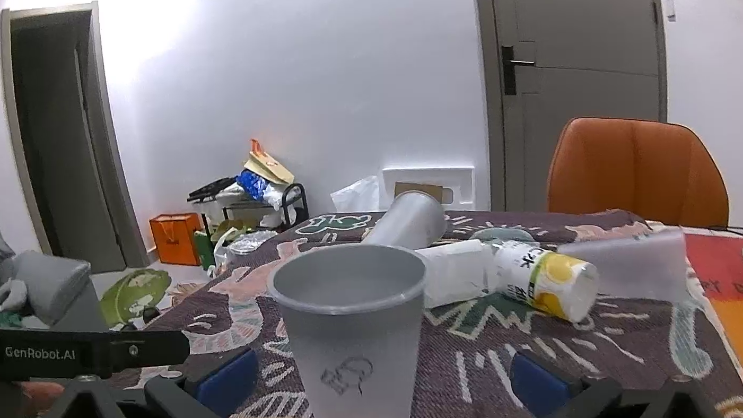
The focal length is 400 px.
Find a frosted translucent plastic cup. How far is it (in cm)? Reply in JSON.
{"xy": [366, 282], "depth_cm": 22.8}
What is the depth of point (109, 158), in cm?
216.4
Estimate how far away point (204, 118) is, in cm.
208.1
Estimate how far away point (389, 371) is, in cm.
18.5
